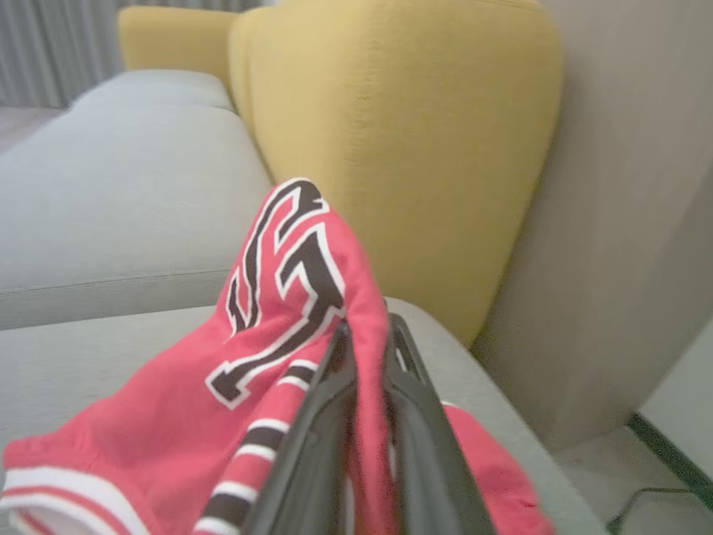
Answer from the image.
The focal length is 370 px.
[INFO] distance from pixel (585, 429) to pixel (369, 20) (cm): 80.2
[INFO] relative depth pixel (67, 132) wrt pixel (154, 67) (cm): -132.4
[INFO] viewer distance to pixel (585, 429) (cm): 70.3
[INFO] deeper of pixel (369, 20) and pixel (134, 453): pixel (369, 20)
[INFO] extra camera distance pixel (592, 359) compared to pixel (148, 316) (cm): 17.8
